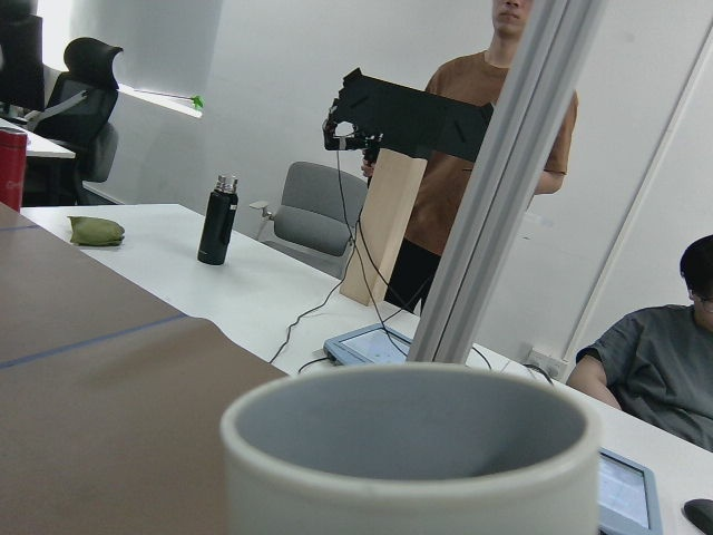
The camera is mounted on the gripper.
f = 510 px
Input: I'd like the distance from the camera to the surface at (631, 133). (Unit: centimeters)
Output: 213 centimeters
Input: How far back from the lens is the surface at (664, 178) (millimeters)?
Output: 2102 millimeters
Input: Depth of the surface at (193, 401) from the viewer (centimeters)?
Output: 60 centimeters
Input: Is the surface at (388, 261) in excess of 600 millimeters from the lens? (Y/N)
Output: Y
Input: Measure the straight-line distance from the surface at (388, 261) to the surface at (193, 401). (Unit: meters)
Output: 0.80 meters
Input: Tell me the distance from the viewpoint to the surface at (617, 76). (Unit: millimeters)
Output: 2124 millimeters
